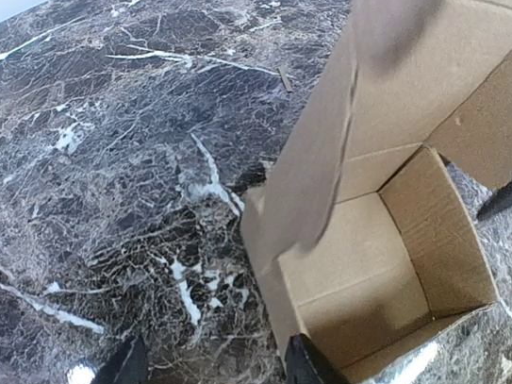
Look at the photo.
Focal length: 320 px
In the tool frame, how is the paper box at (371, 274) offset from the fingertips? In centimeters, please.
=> right: 9.6; down: 3.9; forward: 7.7
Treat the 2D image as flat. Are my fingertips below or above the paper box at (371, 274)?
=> below
